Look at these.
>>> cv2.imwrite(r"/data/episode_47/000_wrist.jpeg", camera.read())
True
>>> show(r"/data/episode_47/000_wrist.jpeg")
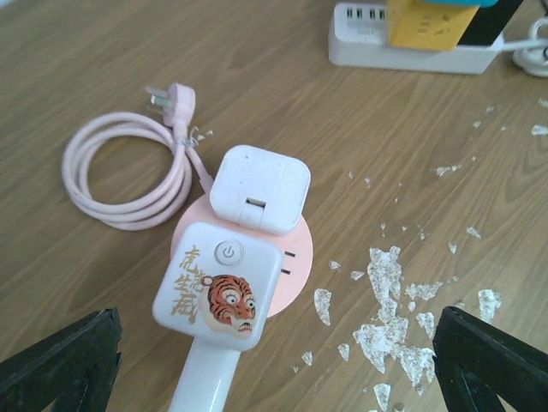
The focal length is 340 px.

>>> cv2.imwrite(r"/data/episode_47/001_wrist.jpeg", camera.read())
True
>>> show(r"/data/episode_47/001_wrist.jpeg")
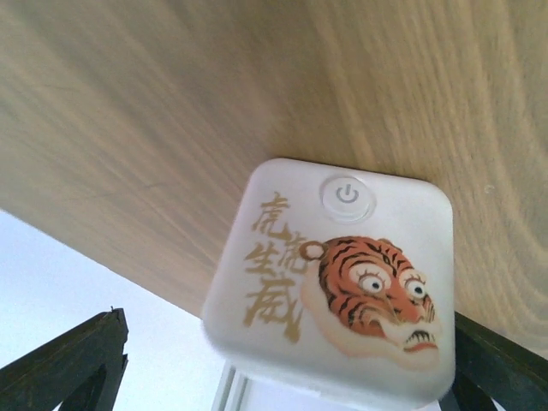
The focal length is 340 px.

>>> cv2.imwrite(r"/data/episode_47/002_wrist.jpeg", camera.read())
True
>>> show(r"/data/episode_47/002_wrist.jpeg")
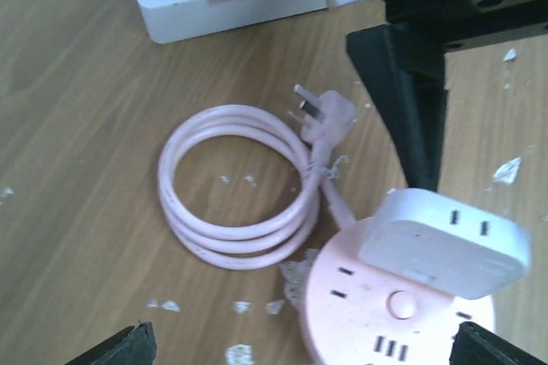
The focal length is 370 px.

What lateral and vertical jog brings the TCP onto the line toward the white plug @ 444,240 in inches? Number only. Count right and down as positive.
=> (+2.3, +0.0)
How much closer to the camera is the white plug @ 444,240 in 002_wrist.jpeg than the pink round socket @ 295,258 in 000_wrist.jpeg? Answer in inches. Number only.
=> 3.5
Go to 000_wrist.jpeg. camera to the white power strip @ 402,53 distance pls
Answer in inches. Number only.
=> 12.4
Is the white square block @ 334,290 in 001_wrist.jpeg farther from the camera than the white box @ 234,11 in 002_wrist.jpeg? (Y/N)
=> N.
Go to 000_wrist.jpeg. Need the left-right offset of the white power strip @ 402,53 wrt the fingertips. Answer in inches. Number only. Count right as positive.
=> +4.8
